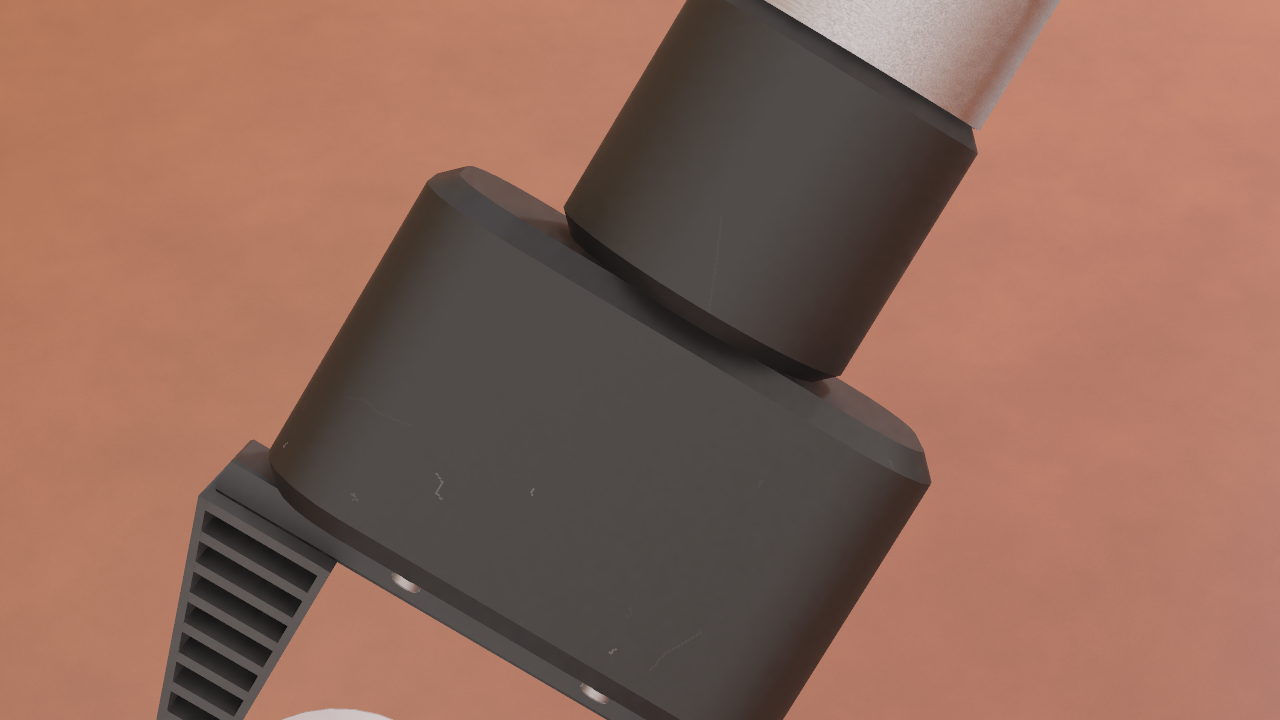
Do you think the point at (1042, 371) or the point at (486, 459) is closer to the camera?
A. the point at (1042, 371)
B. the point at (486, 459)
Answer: B
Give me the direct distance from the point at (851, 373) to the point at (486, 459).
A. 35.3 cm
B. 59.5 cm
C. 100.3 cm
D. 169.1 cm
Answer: B
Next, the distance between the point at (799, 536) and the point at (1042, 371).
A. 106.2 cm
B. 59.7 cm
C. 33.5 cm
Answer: B
